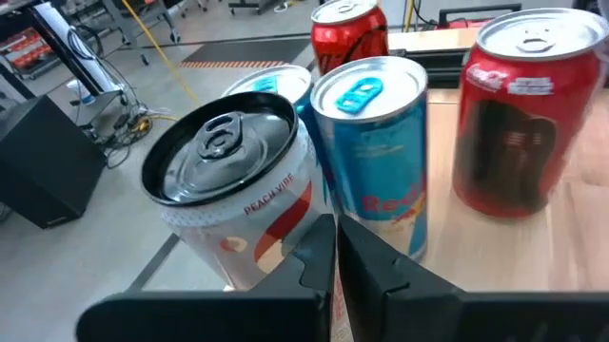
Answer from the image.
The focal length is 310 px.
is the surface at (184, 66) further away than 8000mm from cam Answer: No
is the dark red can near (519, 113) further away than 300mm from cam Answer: No
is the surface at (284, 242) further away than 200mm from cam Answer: No
